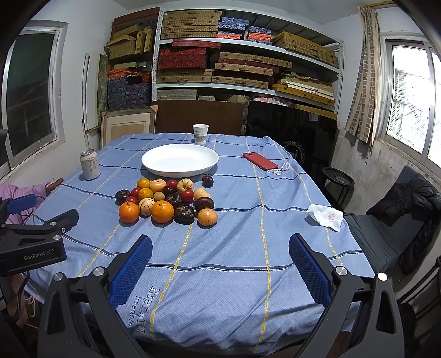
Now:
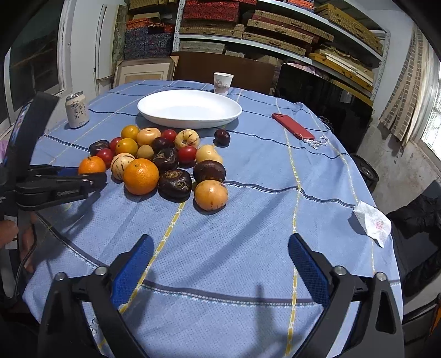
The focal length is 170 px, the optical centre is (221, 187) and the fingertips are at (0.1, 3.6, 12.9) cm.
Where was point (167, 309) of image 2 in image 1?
[194, 277]
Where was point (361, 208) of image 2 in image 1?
[311, 208]
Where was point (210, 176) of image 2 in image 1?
[205, 206]
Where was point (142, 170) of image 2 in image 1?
[164, 207]
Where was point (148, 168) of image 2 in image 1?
[167, 206]
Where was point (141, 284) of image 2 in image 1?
[176, 269]
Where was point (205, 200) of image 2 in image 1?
[204, 220]
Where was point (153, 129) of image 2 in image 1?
[160, 180]
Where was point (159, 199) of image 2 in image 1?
[176, 224]
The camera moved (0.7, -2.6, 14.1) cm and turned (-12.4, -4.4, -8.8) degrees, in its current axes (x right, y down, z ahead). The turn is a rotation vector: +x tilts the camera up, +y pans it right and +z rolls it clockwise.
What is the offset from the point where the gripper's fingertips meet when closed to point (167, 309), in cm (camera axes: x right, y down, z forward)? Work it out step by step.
Match in image 1: (194, 277)
Lens distortion: too large to triangulate
Estimated depth ≈ 11.2 cm
Right of the camera ≈ -4.6 cm
Down from the camera ≈ 10.3 cm
From the fingertips = (right, down, depth) − fingertips = (-4.6, 10.3, 11.2) − (0.1, 3.6, 12.9) = (-4.7, 6.7, -1.7) cm
Between the fingers? no
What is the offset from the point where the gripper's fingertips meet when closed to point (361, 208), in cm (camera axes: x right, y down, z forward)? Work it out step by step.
Match in image 1: (311, 208)
Lens distortion: too large to triangulate
Estimated depth ≈ 20.5 cm
Right of the camera ≈ 22.6 cm
Down from the camera ≈ 3.3 cm
From the fingertips = (right, down, depth) − fingertips = (22.6, 3.3, 20.5) − (0.1, 3.6, 12.9) = (22.5, -0.3, 7.6) cm
Between the fingers? no
